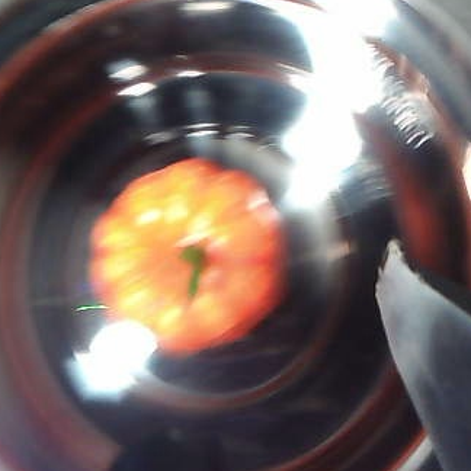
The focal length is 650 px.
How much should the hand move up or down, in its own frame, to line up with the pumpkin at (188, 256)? 58 mm down
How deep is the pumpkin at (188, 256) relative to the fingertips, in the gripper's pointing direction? 99 mm
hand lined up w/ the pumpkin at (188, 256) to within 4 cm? nope
